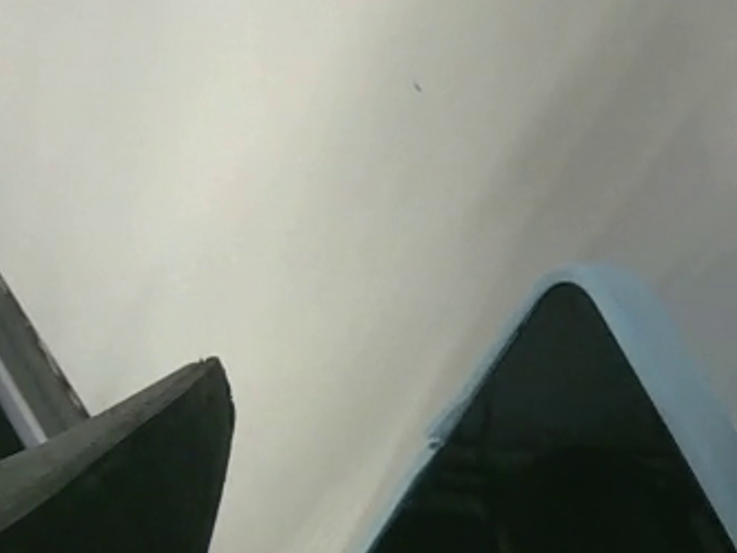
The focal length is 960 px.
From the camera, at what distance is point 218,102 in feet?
0.969

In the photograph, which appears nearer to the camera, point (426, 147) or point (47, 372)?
point (426, 147)

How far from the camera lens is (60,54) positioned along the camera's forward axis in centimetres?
34.6

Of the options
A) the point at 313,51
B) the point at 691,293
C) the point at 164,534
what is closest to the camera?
the point at 164,534

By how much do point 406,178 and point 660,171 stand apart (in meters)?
0.070

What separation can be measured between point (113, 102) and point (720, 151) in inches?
8.10

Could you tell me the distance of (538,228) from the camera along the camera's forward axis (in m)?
0.224

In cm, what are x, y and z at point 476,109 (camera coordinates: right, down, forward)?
(2.8, -4.2, 23.7)

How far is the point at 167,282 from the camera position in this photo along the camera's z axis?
0.306 meters

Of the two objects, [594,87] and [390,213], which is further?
[390,213]

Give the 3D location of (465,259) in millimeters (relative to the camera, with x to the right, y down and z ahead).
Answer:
(25, -4, 237)

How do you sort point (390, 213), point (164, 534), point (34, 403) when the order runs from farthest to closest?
1. point (34, 403)
2. point (390, 213)
3. point (164, 534)

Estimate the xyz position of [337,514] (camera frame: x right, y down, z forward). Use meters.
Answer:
(-0.007, 0.063, 0.259)

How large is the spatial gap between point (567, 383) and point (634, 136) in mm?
58

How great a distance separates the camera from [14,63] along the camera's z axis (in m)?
0.364

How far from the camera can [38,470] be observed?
0.345 ft

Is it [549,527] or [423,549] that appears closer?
[549,527]

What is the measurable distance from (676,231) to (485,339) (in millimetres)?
55

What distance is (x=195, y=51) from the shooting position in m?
0.303

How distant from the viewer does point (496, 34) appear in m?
0.234

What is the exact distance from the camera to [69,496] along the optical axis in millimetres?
101

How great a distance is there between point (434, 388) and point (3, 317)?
0.191 m
